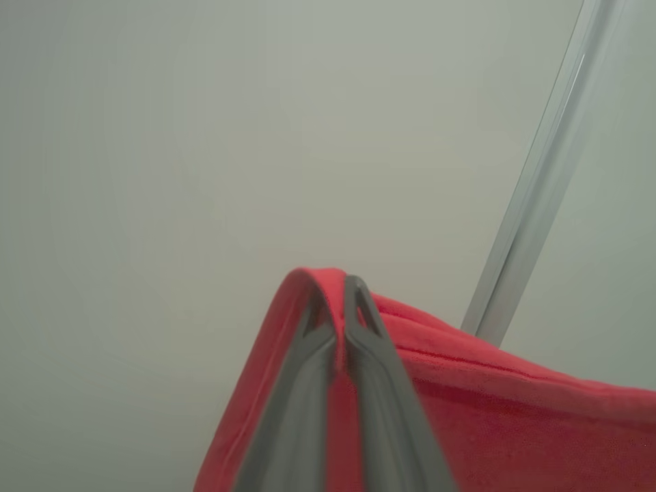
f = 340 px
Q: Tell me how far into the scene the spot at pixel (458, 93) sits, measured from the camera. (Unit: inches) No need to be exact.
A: 14 in
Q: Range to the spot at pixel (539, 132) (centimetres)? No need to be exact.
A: 38 cm
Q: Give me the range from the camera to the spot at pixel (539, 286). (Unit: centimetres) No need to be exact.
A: 45 cm
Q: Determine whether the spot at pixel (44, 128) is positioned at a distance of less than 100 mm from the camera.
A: No
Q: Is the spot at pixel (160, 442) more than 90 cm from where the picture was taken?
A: No
